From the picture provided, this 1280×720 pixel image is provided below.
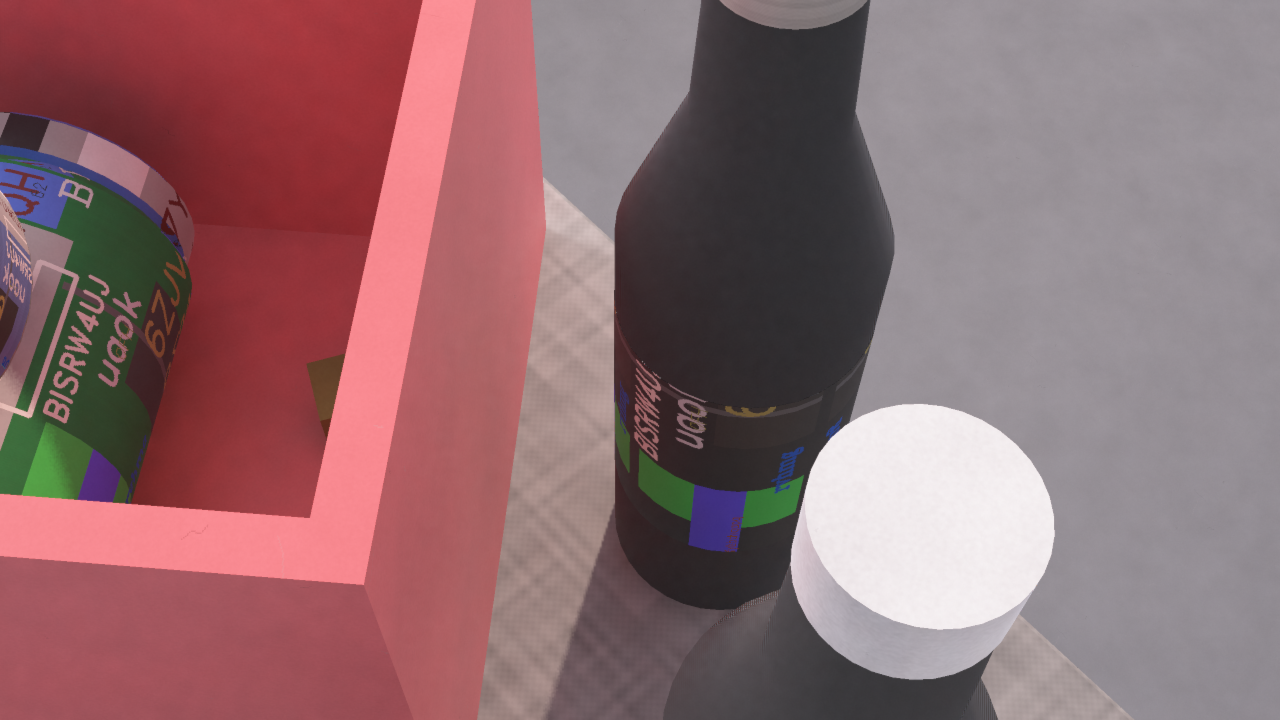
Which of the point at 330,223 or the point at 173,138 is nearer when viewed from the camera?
the point at 173,138

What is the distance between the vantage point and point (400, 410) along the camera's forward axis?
256mm

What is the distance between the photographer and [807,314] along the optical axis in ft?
0.966

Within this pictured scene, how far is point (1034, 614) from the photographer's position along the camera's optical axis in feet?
4.329

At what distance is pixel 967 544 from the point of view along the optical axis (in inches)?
6.88

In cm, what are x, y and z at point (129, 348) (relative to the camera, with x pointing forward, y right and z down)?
(38.6, -13.4, -0.3)

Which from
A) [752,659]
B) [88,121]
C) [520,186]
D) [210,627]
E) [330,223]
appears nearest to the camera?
[752,659]

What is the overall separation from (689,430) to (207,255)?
21.3cm

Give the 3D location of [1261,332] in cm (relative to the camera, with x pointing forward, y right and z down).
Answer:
(148.2, 62.8, -2.8)

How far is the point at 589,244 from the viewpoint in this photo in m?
0.483

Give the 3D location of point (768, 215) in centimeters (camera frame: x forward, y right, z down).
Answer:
(27.8, 2.4, -2.7)

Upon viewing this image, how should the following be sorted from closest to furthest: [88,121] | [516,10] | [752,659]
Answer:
[752,659]
[516,10]
[88,121]

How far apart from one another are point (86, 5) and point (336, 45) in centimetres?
6.8

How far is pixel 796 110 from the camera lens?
25.9 cm

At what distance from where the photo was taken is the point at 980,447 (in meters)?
0.182

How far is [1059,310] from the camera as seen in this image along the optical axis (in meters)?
1.493

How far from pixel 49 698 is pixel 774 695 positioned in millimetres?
167

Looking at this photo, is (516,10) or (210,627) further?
(516,10)

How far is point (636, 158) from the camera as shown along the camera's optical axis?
5.217 feet

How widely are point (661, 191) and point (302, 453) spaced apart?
0.623ft

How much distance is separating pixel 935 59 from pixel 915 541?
1571mm

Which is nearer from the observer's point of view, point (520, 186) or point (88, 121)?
point (520, 186)

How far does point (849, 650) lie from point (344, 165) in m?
0.306
